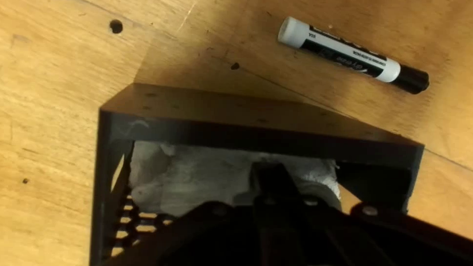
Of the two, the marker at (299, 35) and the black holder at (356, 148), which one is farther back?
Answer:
the marker
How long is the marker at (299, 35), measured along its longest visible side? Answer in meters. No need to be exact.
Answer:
0.12 m
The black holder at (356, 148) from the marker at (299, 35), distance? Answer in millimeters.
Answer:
128 mm
